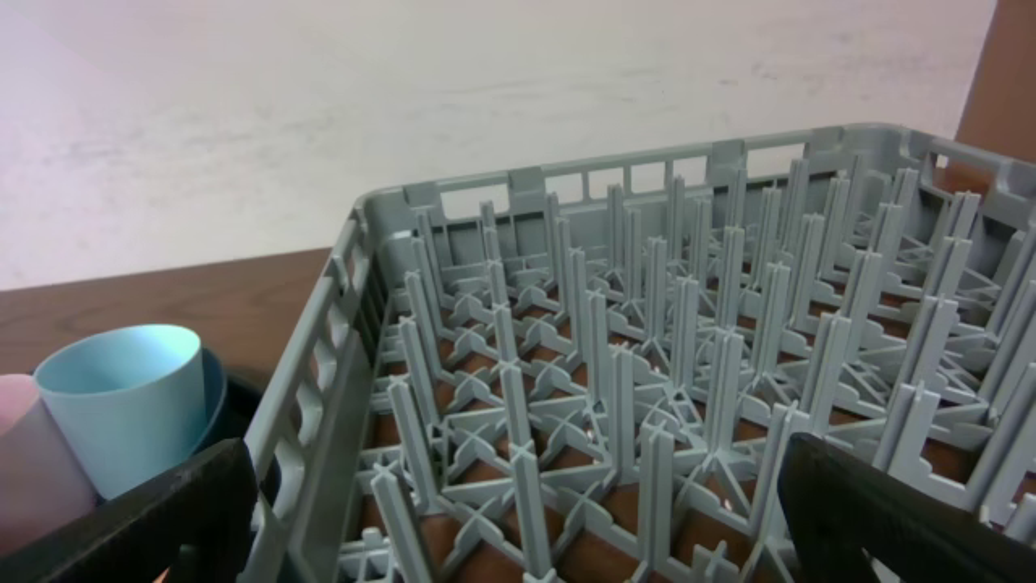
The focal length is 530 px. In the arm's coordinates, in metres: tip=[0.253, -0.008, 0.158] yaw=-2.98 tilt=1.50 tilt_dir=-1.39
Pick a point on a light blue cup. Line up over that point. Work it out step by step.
Light blue cup: pixel (114, 397)
Spot straight below the gripper: below the picture
Gap right in the picture ≈ -0.208 m
Gap up in the picture ≈ 0.129 m
Picture right, in the arm's axes = (cos(yaw), sin(yaw)) = (cos(-2.98), sin(-2.98)) = (-0.987, -0.161)
Picture up, in the arm's axes = (-sin(yaw), cos(yaw)) = (0.161, -0.987)
Move = gap right · picture right + gap up · picture up = -0.208 · (-0.987, -0.161) + 0.129 · (0.161, -0.987) = (0.226, -0.094) m
Goal = tip + move = (0.253, -0.008) + (0.226, -0.094) = (0.479, -0.102) m
Length of the move = √(0.226² + (-0.094)²) = 0.245 m
Lined up to begin with (within 0.02 m)? 0.245 ≥ 0.02, so no
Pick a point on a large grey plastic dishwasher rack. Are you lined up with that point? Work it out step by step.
Large grey plastic dishwasher rack: pixel (692, 318)
Spot straight below the gripper: below the picture
Gap right in the picture ≈ 0.092 m
Gap up in the picture ≈ 0.206 m
Picture right, in the arm's axes = (cos(yaw), sin(yaw)) = (cos(-2.98), sin(-2.98)) = (-0.987, -0.161)
Picture up, in the arm's axes = (-sin(yaw), cos(yaw)) = (0.161, -0.987)
Move = gap right · picture right + gap up · picture up = 0.092 · (-0.987, -0.161) + 0.206 · (0.161, -0.987) = (-0.058, -0.218) m
Goal = tip + move = (0.253, -0.008) + (-0.058, -0.218) = (0.195, -0.226) m
Length of the move = √((-0.058)² + (-0.218)²) = 0.226 m
Lined up (within 0.02 m)? 0.226 ≥ 0.02, so no
